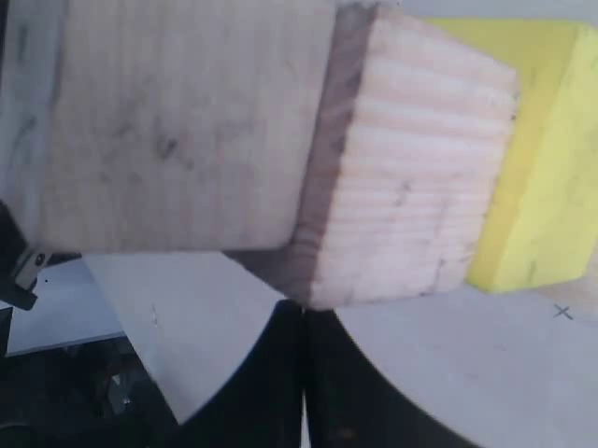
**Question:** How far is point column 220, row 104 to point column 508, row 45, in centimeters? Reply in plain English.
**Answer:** The straight-line distance between point column 220, row 104 and point column 508, row 45 is 7.3 centimeters.

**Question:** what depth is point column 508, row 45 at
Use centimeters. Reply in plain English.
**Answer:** The z-distance from the camera to point column 508, row 45 is 10.3 centimeters.

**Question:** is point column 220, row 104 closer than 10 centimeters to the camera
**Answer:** yep

